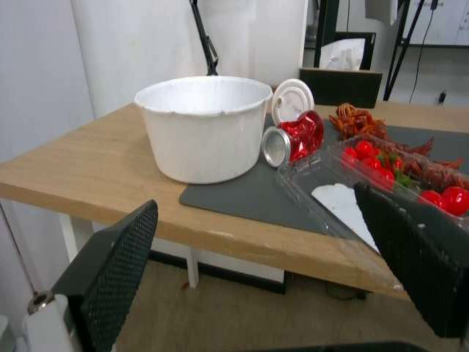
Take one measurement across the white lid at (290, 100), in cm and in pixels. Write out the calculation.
Actual size ≈ 8.0 cm
Edge pixels: (272, 105), (312, 94)
Apparent size = √((312 − 272)² + (105 − 94)²) = 41 px
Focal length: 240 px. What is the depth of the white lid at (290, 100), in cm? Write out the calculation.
Distance = focal length × actual size / apparent size = 240 × 8.0 / 41 = 46.8 cm
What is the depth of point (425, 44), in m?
2.10
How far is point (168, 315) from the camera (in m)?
1.12
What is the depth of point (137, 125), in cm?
58.6
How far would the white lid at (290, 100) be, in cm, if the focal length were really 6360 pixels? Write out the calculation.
Distance = focal length × actual size / apparent size = 6360 × 8.0 / 41 = 1241.0 cm
